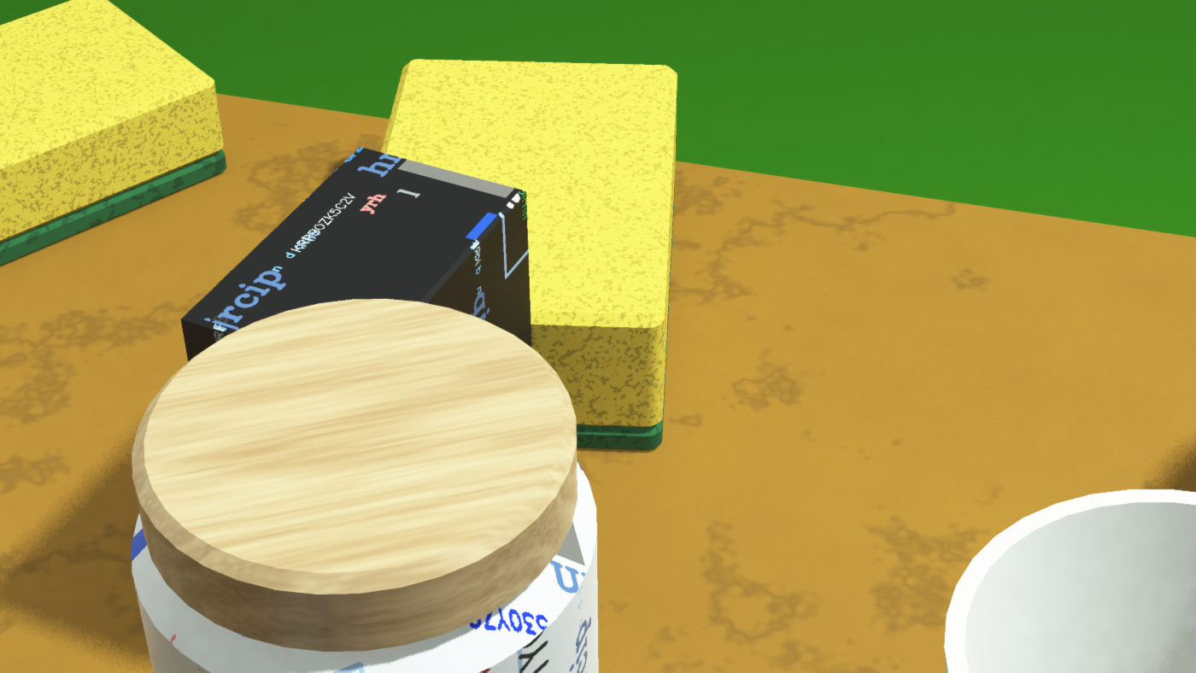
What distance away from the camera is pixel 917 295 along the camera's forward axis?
49.1cm

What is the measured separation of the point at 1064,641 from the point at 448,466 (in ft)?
0.39

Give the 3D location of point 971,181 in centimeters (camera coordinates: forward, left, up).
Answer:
(192.4, -36.1, 15.0)

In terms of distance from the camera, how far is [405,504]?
272 millimetres

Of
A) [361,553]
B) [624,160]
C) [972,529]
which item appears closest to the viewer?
[361,553]

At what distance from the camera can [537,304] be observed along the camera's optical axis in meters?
0.43

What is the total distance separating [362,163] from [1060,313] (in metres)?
0.19

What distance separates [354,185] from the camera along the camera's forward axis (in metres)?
0.39

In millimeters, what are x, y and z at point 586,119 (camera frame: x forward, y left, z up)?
(486, 3, 53)

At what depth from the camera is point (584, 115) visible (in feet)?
1.60

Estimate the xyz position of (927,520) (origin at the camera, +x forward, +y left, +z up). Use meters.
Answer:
(0.428, -0.071, -0.040)

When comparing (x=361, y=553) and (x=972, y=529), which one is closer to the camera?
(x=361, y=553)

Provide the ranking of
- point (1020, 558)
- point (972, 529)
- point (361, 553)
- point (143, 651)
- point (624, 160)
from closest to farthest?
point (361, 553)
point (1020, 558)
point (143, 651)
point (972, 529)
point (624, 160)

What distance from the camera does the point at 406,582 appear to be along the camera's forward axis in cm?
26.3

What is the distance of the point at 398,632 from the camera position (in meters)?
0.27

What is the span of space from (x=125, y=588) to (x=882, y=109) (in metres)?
1.68

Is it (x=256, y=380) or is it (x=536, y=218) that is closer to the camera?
(x=256, y=380)

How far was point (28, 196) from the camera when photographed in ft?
1.63

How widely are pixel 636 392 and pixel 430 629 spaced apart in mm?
171

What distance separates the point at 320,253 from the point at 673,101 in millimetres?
151

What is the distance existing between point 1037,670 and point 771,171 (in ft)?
5.33

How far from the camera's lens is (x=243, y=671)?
27.3 centimetres

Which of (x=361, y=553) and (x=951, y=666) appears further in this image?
(x=951, y=666)
